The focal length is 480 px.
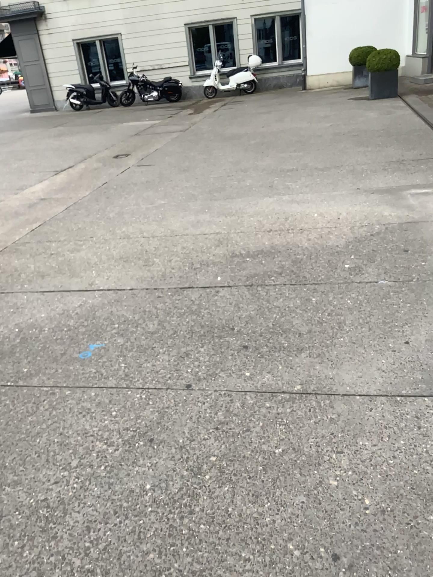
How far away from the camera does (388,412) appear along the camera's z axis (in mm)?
2084

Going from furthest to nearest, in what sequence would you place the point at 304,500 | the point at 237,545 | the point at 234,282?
the point at 234,282 > the point at 304,500 > the point at 237,545

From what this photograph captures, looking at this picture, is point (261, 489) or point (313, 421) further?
point (313, 421)

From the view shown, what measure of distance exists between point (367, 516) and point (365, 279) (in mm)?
1834

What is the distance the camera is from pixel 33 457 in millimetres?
2139

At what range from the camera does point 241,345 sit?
2721mm

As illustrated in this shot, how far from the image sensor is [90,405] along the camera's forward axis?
2.41 meters

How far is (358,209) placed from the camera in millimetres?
4629

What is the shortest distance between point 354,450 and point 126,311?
72.7 inches

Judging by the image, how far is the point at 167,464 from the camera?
1995 mm

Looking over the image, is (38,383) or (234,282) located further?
(234,282)

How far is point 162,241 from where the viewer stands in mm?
4465

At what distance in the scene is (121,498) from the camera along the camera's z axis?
187cm

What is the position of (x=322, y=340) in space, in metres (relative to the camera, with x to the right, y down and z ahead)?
(0.59, 0.32, 2.66)

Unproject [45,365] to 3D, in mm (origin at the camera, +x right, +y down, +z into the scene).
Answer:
(-993, 484, 2820)

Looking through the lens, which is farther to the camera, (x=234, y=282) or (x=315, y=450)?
(x=234, y=282)

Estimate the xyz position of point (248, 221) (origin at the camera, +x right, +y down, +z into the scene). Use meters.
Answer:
(0.32, -0.60, 4.71)

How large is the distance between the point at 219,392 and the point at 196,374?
202mm

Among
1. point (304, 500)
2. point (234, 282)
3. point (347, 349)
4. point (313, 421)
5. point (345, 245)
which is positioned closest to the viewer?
point (304, 500)

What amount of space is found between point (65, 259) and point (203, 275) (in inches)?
57.5

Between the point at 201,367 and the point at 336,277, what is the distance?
4.18ft

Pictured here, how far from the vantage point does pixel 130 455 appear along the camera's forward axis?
2.07 meters

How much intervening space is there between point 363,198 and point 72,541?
13.7ft
